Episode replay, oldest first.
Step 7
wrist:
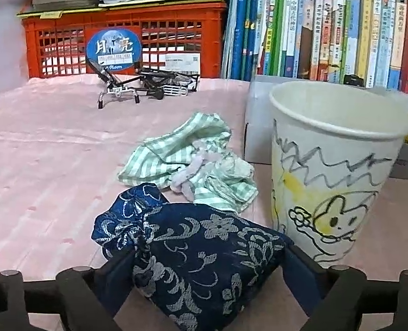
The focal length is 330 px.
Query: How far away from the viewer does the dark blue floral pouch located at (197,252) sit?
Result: roughly 13.7 cm
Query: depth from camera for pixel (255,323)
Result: roughly 14.3 cm
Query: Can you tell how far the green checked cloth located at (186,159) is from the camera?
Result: roughly 21.2 cm
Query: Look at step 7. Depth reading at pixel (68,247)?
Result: roughly 18.6 cm
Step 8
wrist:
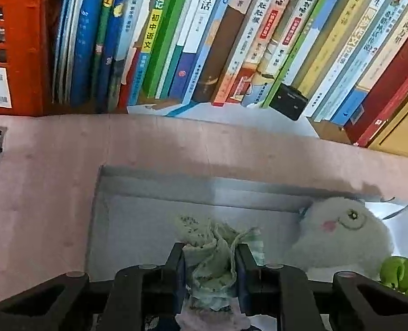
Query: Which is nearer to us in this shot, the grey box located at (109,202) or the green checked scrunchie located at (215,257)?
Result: the green checked scrunchie
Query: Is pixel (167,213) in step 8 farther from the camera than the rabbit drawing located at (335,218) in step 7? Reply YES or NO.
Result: YES
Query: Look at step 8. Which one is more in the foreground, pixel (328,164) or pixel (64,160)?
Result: pixel (64,160)
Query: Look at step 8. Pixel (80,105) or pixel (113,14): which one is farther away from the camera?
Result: pixel (80,105)
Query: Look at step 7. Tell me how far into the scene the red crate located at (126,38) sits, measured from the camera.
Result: roughly 53.7 cm
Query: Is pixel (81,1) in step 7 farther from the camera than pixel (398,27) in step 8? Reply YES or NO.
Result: YES
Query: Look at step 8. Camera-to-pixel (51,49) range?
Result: roughly 23.5 cm
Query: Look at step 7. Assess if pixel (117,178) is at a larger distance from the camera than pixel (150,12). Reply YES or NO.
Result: NO
